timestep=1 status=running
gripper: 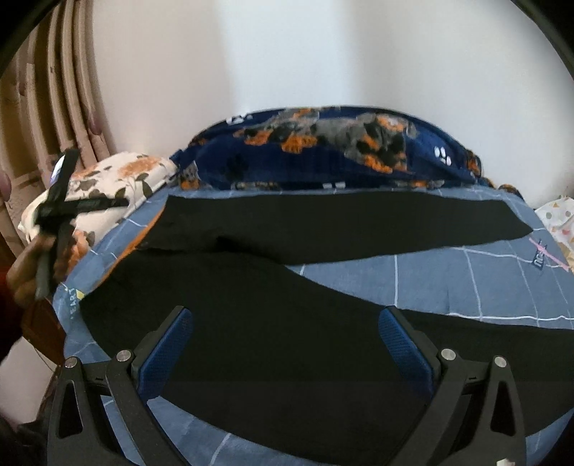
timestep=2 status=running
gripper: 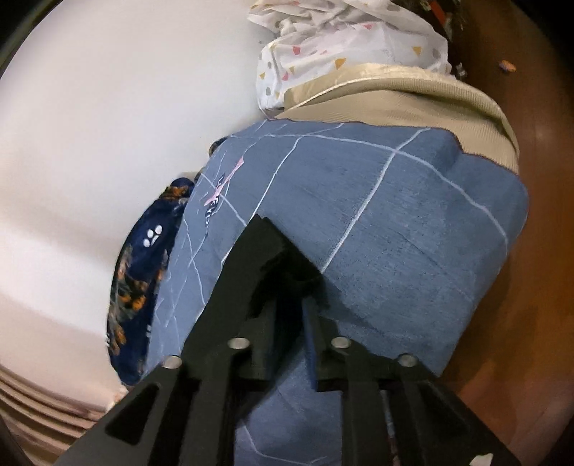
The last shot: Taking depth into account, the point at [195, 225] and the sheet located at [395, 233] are 16 inches apart.
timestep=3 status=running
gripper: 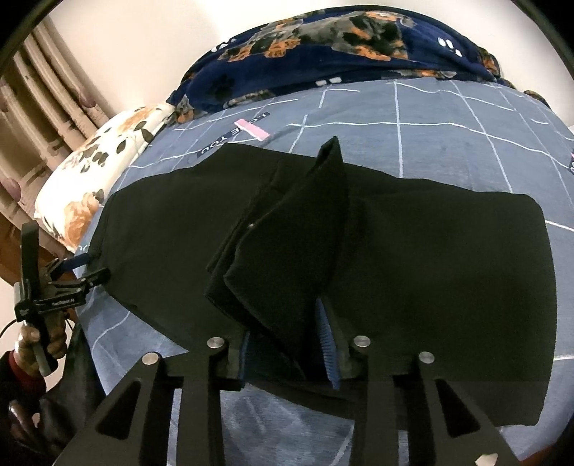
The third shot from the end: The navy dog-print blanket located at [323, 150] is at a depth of 17 inches.
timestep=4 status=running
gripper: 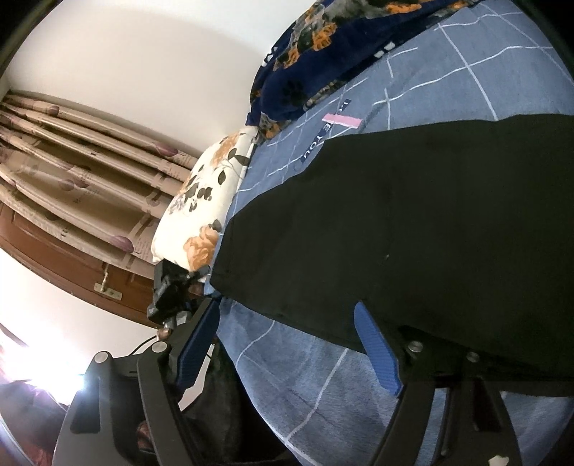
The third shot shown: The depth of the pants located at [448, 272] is 4 inches.
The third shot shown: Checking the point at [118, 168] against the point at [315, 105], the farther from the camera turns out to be the point at [118, 168].
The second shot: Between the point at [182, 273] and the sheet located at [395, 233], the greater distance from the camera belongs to the point at [182, 273].
